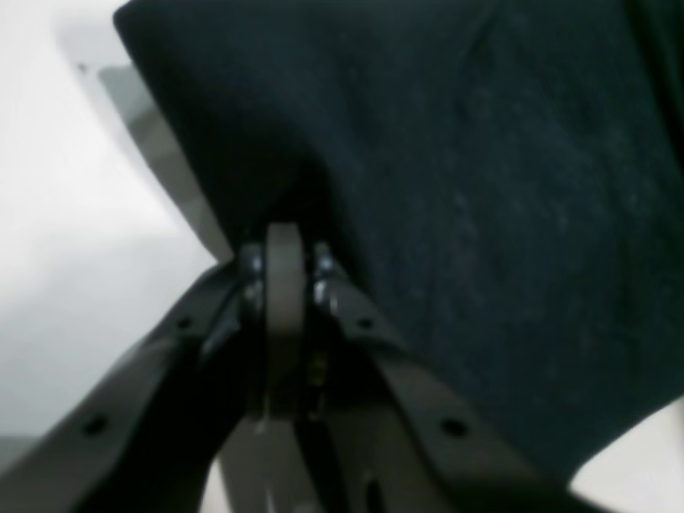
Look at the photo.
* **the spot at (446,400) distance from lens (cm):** 7
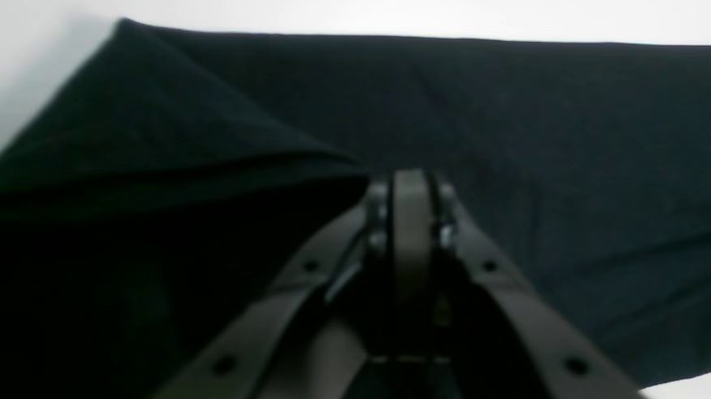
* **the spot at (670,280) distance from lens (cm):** 19
